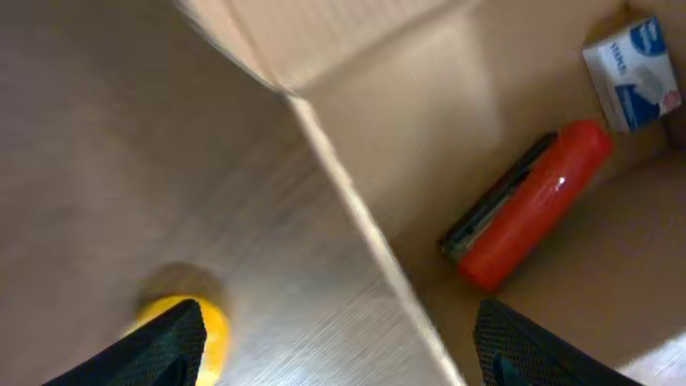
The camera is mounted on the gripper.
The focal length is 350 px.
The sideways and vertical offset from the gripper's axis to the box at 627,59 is 15.0 centimeters right and 5.6 centimeters up.
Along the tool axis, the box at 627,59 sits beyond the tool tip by 12.4 centimeters.
